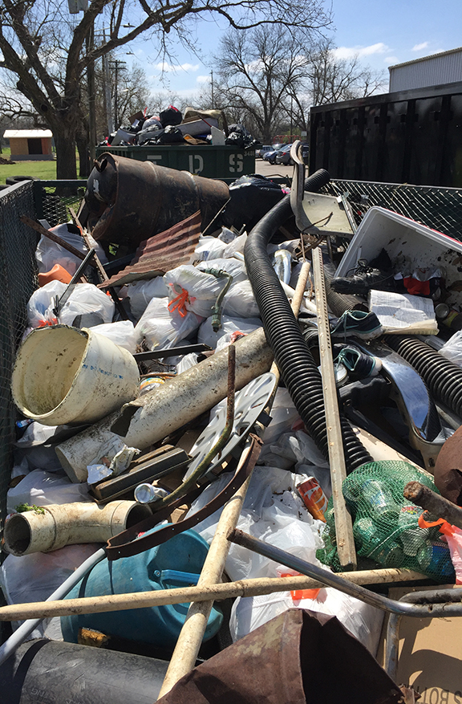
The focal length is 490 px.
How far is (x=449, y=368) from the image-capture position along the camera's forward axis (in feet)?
9.05

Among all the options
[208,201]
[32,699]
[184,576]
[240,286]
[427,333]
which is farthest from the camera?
[208,201]

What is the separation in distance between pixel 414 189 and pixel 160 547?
3.65m

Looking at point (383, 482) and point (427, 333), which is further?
point (427, 333)

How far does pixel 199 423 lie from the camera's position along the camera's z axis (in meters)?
2.97

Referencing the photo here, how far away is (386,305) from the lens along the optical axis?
11.0 feet

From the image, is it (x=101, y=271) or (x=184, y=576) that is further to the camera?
(x=101, y=271)

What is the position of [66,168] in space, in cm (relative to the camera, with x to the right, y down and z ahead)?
(-487, -545, 1441)

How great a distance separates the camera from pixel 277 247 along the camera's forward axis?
4844mm

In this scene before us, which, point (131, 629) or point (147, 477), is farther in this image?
point (147, 477)

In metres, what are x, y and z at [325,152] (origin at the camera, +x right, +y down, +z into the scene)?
(1.38, -2.92, 7.09)

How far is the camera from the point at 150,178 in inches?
205

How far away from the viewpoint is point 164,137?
808 cm

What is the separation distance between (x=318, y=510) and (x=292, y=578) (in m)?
0.81

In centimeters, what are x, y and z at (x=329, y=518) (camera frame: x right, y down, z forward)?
(43, 73, 213)

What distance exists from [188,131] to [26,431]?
22.8 feet

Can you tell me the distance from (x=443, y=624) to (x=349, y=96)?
5689 cm

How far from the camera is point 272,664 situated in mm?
1039

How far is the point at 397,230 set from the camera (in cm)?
398

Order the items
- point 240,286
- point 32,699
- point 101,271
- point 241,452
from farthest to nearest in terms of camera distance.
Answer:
point 101,271, point 240,286, point 241,452, point 32,699

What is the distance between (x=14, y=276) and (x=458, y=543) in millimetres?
3503

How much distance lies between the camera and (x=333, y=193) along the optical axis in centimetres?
560

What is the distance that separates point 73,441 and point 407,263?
2.87 m
